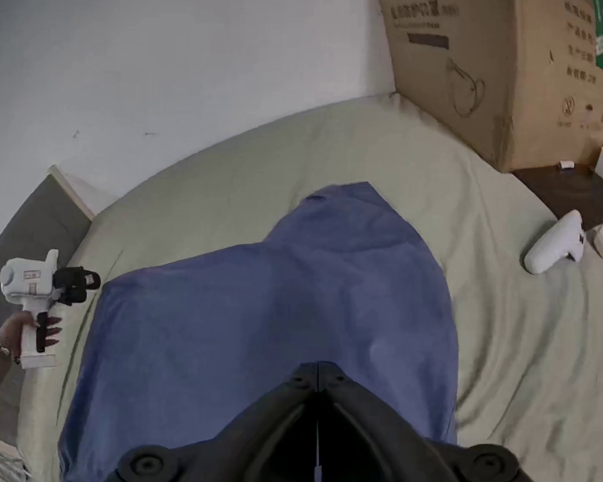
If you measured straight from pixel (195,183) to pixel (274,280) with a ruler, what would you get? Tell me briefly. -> About 0.48 m.
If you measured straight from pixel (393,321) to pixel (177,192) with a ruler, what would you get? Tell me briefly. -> About 0.66 m.
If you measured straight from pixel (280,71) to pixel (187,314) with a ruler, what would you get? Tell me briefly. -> About 0.81 m.
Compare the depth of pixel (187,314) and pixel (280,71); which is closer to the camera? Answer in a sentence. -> Pixel (187,314) is closest.
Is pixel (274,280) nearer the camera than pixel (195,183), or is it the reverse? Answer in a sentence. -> Pixel (274,280) is nearer the lens.
